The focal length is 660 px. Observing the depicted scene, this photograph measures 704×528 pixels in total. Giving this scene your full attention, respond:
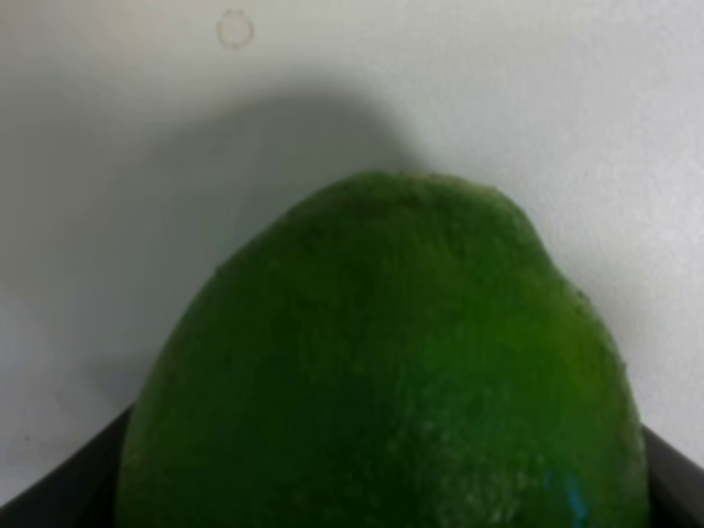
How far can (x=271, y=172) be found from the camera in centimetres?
11.2

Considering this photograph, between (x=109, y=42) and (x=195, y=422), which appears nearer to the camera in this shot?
(x=195, y=422)

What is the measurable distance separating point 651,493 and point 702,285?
4.8cm

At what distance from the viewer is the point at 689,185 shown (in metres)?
0.111

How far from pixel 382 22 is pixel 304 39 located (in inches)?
0.49

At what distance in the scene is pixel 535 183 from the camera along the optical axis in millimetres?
111

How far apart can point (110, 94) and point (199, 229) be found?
26mm

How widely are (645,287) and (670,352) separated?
1.4 cm

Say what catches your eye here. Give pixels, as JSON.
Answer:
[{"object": "lime", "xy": [384, 362]}]

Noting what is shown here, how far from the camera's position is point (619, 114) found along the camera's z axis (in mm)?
107

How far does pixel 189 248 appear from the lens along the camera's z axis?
11.7 centimetres

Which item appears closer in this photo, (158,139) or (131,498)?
(131,498)

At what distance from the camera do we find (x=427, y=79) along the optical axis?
0.350 ft

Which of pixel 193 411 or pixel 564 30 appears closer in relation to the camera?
pixel 193 411

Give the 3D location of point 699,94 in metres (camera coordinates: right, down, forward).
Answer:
(0.055, -0.028, 0.106)

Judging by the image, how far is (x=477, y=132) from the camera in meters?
0.109

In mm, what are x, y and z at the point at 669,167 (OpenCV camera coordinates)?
(53, -17, 110)

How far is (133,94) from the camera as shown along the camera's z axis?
0.358 ft
